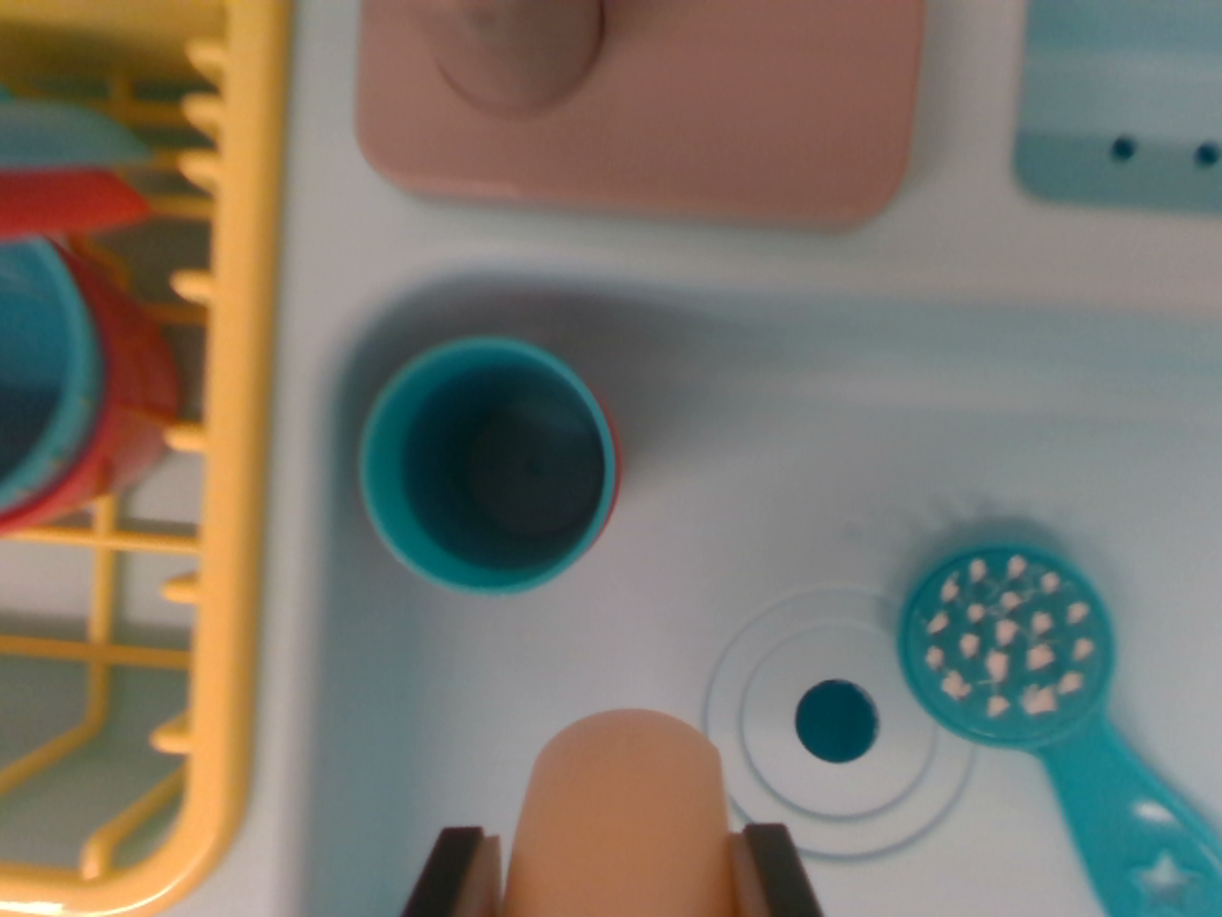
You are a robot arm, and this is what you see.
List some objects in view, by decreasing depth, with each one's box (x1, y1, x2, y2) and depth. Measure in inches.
toy sink: [304, 271, 1222, 917]; 10.0 in
teal cup: [359, 338, 621, 592]; 9.6 in
teal toy brush: [899, 546, 1222, 917]; 9.3 in
toy sink: [1016, 0, 1222, 214]; 8.8 in
yellow dish rack: [0, 0, 290, 915]; 7.5 in

